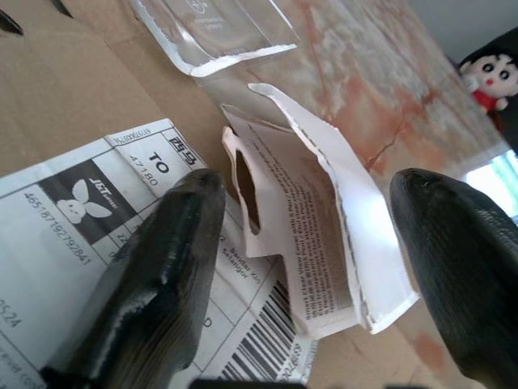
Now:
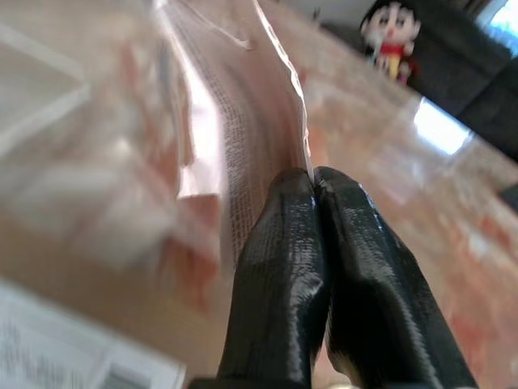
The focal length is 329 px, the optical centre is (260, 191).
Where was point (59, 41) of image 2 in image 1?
out of view
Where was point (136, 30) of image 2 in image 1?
out of view
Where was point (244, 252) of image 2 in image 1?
on the gripper
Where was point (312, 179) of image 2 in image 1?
on the gripper
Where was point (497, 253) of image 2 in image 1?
out of view
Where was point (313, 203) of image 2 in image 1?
on the gripper
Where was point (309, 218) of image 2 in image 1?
on the gripper
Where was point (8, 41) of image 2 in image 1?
out of view
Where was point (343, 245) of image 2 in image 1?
on the gripper
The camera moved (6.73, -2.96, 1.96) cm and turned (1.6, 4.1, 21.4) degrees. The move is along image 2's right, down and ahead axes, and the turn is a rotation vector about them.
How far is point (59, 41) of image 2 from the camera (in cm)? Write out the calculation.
In image 1: out of view, so can't triangulate
Depth ≈ 22.9 cm
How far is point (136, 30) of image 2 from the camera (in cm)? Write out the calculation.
In image 1: out of view, so can't triangulate
Depth ≈ 29.5 cm
